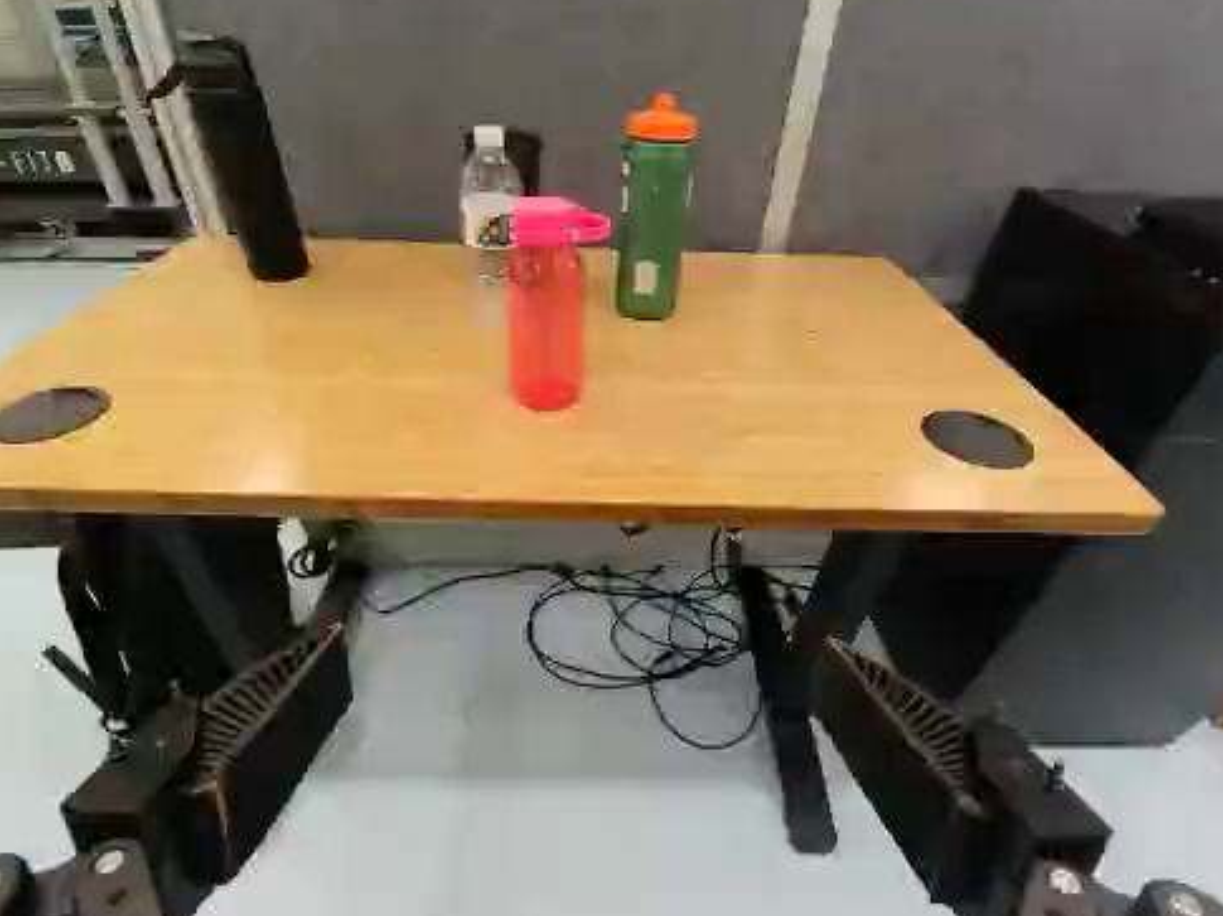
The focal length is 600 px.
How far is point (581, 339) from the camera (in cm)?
53.4
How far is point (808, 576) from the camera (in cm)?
131.5
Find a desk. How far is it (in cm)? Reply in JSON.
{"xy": [361, 427], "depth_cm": 52.9}
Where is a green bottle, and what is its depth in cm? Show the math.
Position in the image: (656, 228)
Edge pixels: (622, 203), (687, 210)
Size in pixels = sqrt((687 - 622)**2 + (210 - 203)**2) = 65 px
True size ~ 7.0 cm
Distance = focal length * true size / size in pixels = 600 * 7.0 / 65 = 64.6 cm
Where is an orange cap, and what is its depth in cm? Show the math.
Position in the image: (661, 117)
Edge pixels: (631, 115), (692, 119)
Size in pixels = sqrt((692 - 631)**2 + (119 - 115)**2) = 61 px
True size ~ 6.0 cm
Distance = focal length * true size / size in pixels = 600 * 6.0 / 61 = 59.0 cm
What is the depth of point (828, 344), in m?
0.682
